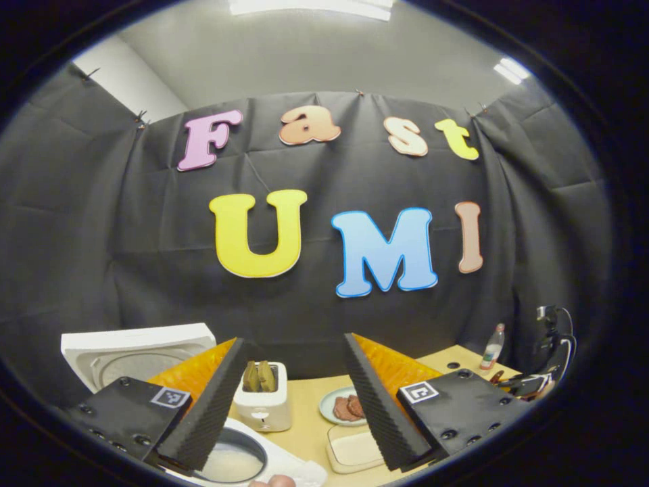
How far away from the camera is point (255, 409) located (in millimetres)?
344

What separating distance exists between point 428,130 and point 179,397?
1.13 m

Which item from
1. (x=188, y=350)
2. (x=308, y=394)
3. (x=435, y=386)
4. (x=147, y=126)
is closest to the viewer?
(x=435, y=386)

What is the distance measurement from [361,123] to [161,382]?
1.00 meters

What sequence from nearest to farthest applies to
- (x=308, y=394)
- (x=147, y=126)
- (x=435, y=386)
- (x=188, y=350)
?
(x=435, y=386), (x=188, y=350), (x=308, y=394), (x=147, y=126)

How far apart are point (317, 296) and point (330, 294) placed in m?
0.05

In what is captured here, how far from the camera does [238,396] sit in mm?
366

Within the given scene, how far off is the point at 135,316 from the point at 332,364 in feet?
2.76

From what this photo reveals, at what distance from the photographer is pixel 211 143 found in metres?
0.76

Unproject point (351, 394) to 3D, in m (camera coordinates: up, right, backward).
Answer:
(-0.552, 0.114, -0.538)

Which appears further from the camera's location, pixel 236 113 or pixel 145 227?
pixel 236 113

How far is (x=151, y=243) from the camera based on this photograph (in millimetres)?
645

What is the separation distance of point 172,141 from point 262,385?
3.780 ft

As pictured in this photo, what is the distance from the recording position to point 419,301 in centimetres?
71.5

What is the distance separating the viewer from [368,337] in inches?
27.76

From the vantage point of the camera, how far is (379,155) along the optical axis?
756 millimetres

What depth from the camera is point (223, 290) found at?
668 mm

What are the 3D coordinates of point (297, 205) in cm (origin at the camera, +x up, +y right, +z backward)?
(15.1, -9.3, -73.3)

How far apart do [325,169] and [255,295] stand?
1.867 ft

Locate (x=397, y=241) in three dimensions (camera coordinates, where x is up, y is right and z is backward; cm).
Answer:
(0.7, 25.2, -71.7)

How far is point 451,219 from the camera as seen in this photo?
727mm

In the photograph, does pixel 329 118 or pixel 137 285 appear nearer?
pixel 137 285
